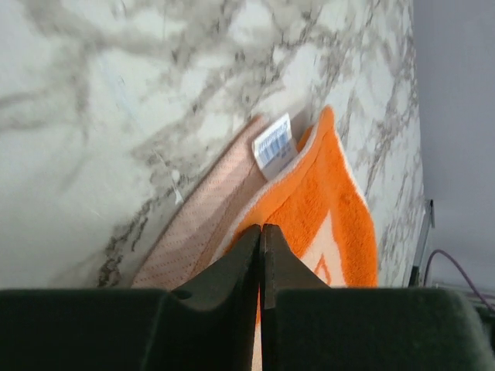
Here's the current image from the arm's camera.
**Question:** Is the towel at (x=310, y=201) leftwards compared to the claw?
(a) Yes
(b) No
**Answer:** (b)

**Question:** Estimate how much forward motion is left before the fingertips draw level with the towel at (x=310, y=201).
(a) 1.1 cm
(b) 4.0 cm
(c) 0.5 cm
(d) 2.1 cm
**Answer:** (b)

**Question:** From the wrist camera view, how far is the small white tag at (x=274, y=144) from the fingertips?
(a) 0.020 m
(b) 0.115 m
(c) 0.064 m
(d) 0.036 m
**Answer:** (c)

